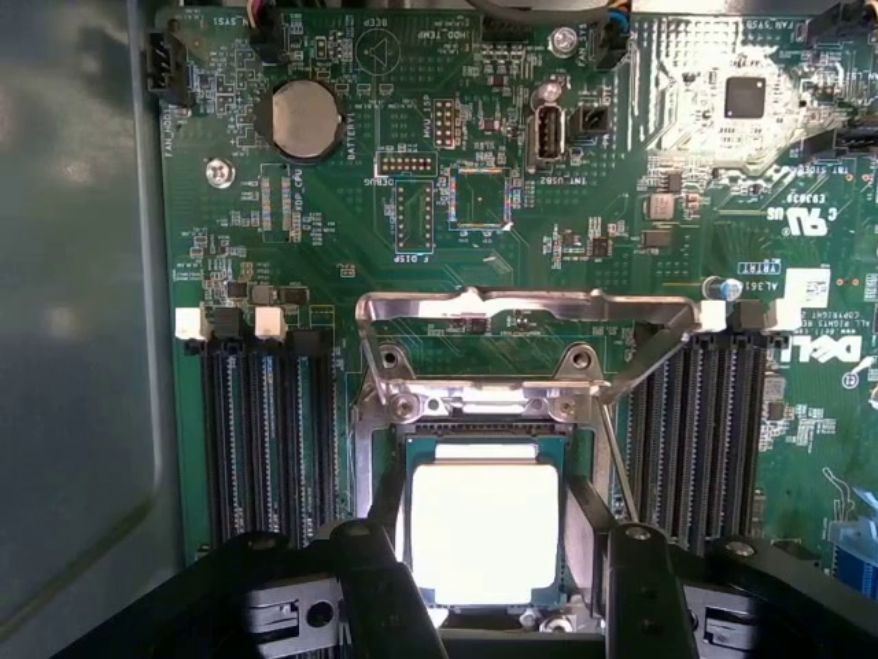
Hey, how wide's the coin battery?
approximately 1.8 centimeters
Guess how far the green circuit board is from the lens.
approximately 15.1 centimeters
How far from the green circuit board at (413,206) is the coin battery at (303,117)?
approximately 3.7 centimeters
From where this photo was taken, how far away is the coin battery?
approximately 14.3 centimeters
